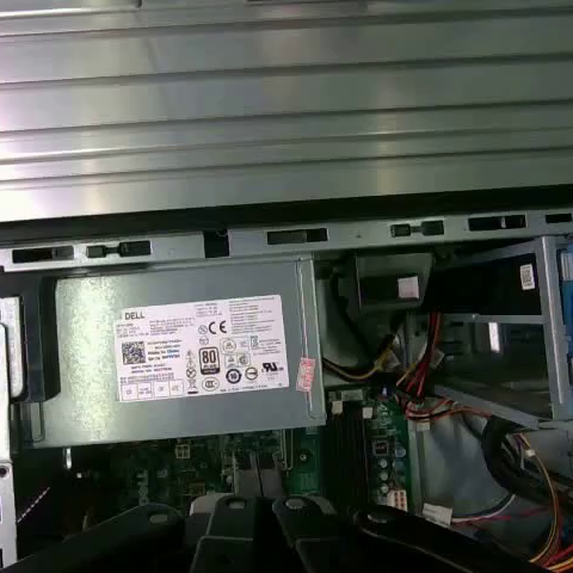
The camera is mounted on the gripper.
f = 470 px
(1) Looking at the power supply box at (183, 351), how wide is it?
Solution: 7.6 centimeters
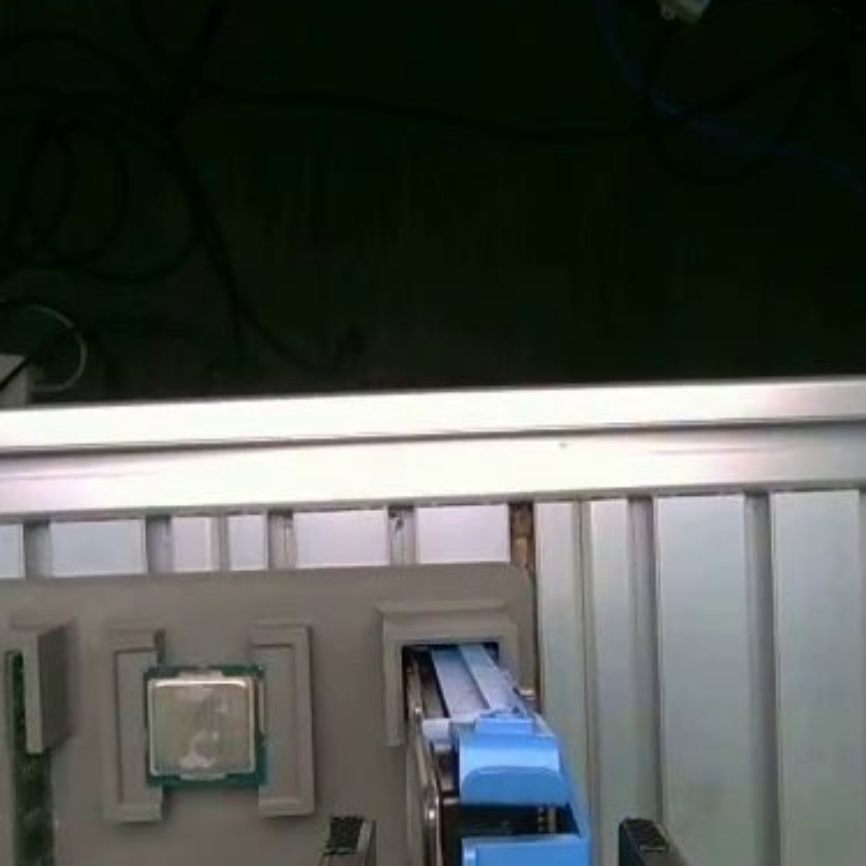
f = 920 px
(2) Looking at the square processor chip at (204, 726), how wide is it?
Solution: 3.5 centimeters
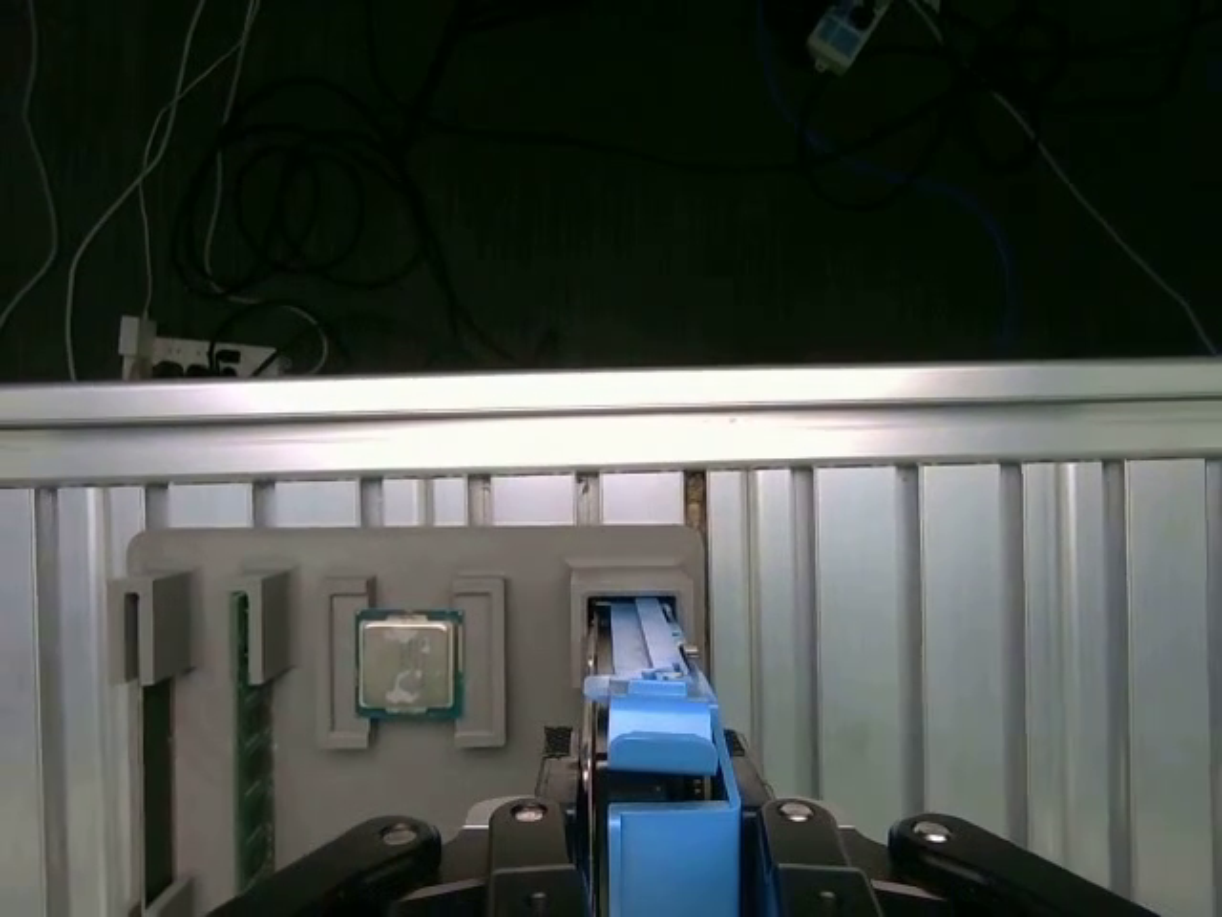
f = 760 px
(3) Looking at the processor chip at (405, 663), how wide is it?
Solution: 3.7 centimeters
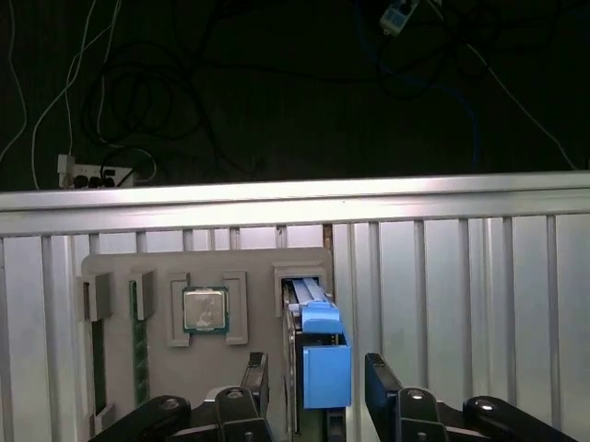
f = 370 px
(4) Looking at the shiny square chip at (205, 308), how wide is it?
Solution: 3.6 centimeters
